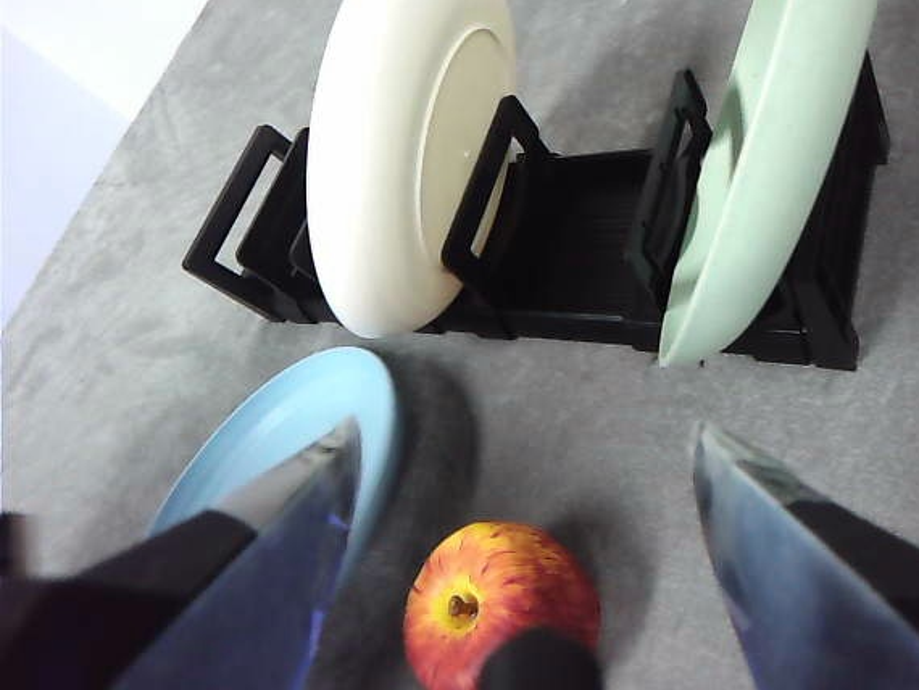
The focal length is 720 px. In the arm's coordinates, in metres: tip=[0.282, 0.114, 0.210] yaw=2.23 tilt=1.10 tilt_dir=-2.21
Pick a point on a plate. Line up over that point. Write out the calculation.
Plate: pixel (416, 71)
Going straight down, the gripper lands at: (784, 687)
Gap right in the picture ≈ -0.067 m
Gap up in the picture ≈ 0.196 m
Picture right, in the arm's axes = (cos(yaw), sin(yaw)) = (cos(2.23), sin(2.23)) = (-0.612, 0.790)
Picture up, in the arm's axes = (-sin(yaw), cos(yaw)) = (-0.790, -0.612)
Move = gap right · picture right + gap up · picture up = -0.067 · (-0.612, 0.790) + 0.196 · (-0.790, -0.612) = (-0.114, -0.173) m
New position = tip + move = (0.282, 0.114) + (-0.114, -0.173) = (0.168, -0.059) m
Length of the move = √((-0.114)² + (-0.173)²) = 0.207 m
Already lined up (within 0.02 m)? 0.207 ≥ 0.02, so no
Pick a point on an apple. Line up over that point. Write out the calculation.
Apple: pixel (500, 579)
Going straight down, the gripper lands at: (784, 687)
Gap right in the picture ≈ -0.083 m
Gap up in the picture ≈ 0.032 m
Picture right, in the arm's axes = (cos(yaw), sin(yaw)) = (cos(2.23), sin(2.23)) = (-0.612, 0.790)
Picture up, in the arm's axes = (-sin(yaw), cos(yaw)) = (-0.790, -0.612)
Move = gap right · picture right + gap up · picture up = -0.083 · (-0.612, 0.790) + 0.032 · (-0.790, -0.612) = (0.026, -0.085) m
New position = tip + move = (0.282, 0.114) + (0.026, -0.085) = (0.308, 0.029) m
Length of the move = √(0.026² + (-0.085)²) = 0.089 m
Already lined up (within 0.02 m)? 0.089 ≥ 0.02, so no
